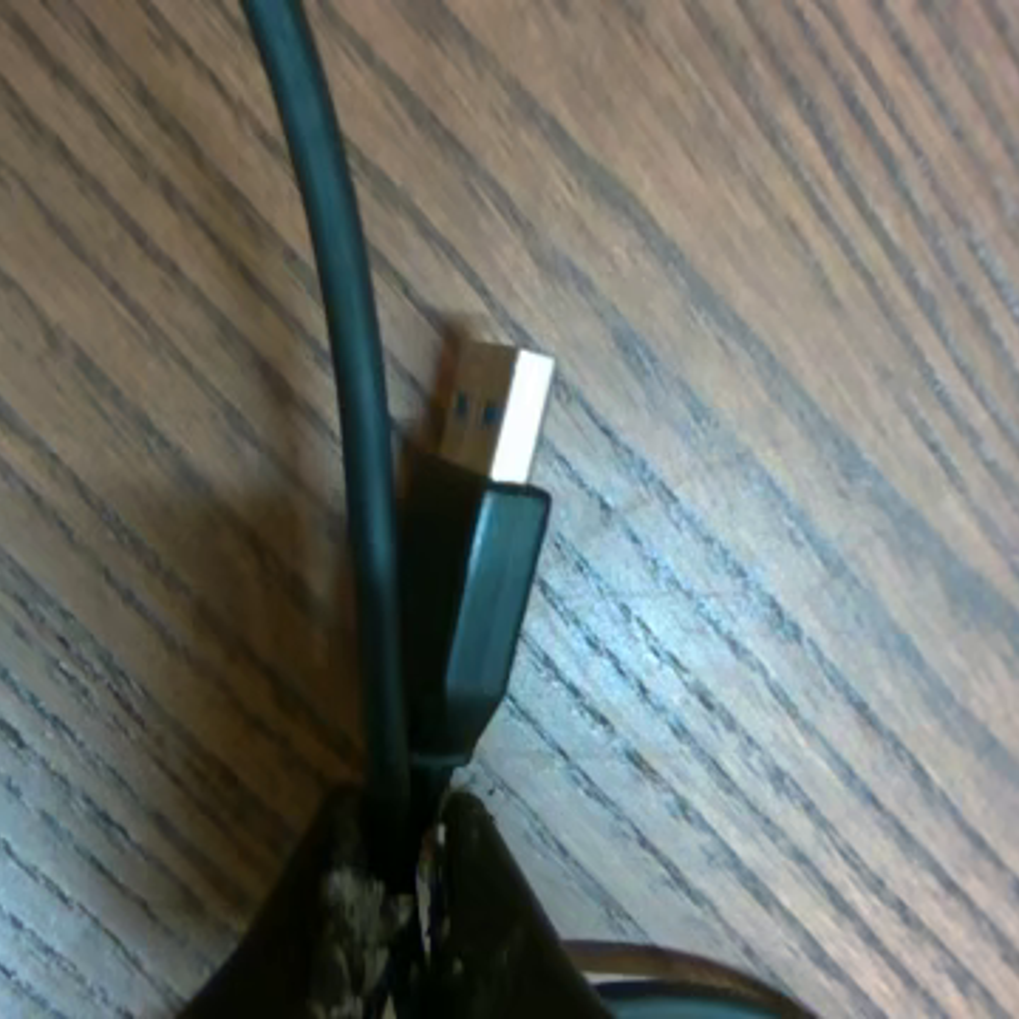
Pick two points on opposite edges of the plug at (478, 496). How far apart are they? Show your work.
True size ≈ 4.3 cm
Edge pixels: (413, 768), (514, 350)
Size in pixels = √((514 − 413)² + (768 − 350)²) = 430 px
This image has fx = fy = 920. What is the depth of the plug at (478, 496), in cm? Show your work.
Depth = focal length × true size ÷ size in pixels = 920 × 4.3 ÷ 430 = 9.2 cm
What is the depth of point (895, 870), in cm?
11.6
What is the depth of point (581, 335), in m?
0.10
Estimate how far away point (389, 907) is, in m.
0.09
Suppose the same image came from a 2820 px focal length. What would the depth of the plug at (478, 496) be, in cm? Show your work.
Depth = focal length × true size ÷ size in pixels = 2820 × 4.3 ÷ 430 = 28.2 cm
